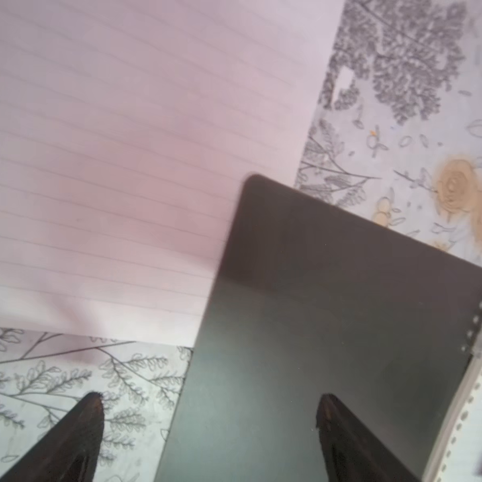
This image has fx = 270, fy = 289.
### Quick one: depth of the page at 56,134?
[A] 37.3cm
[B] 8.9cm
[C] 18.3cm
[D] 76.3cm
[B] 8.9cm

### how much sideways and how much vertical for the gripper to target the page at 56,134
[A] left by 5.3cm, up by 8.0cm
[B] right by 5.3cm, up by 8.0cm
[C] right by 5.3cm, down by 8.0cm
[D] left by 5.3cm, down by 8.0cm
[A] left by 5.3cm, up by 8.0cm

